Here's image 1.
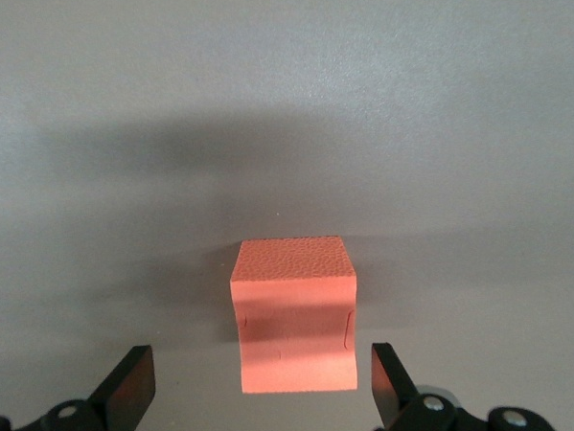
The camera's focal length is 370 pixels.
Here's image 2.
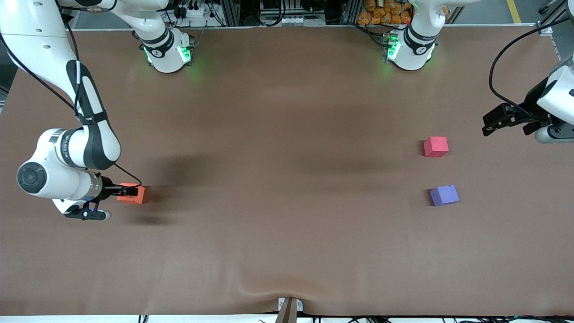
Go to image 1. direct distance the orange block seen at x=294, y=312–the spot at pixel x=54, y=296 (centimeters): 17.1
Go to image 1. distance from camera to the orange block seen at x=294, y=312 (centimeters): 18.1
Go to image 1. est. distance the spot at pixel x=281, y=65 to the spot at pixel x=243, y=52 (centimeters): 2.2
